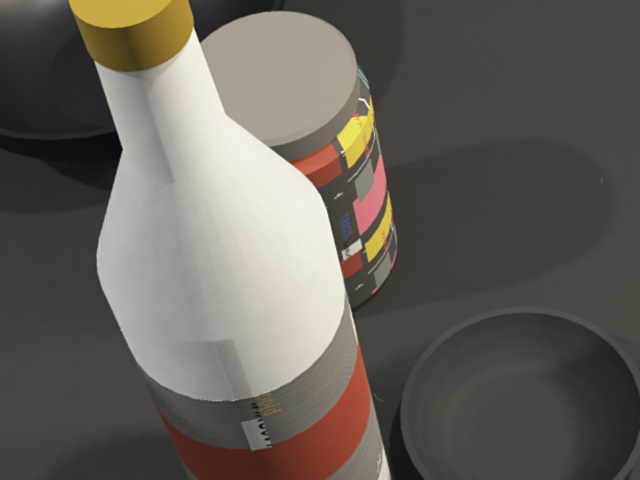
Query: Who is nearer to the camera, the spot at 380,87 or the spot at 308,114?
Result: I'd say the spot at 308,114.
Query: Quick one: depth of the spot at 129,76? Give it in m.
Result: It's roughly 0.426 metres from the lens.
Query: What distance separates the spot at 239,47 from the camera? Give it in m.
Result: I'd say 0.643 metres.
Query: Estimate the distance from the camera to the spot at 301,324. Give it in m.
Result: Estimated at 0.501 metres.
Query: How far away does the spot at 169,465 sit from the point where this was shot? Give it in m.
Result: About 0.679 metres from the camera.
Query: Is the spot at 113,150 less than 0.5 metres away from where the picture was taken? (yes/no)
Result: No.
Query: How far would I have to move to get from the spot at 380,87 to the spot at 239,47 in a straight line? Give it in m.
Result: 0.157 metres or so.
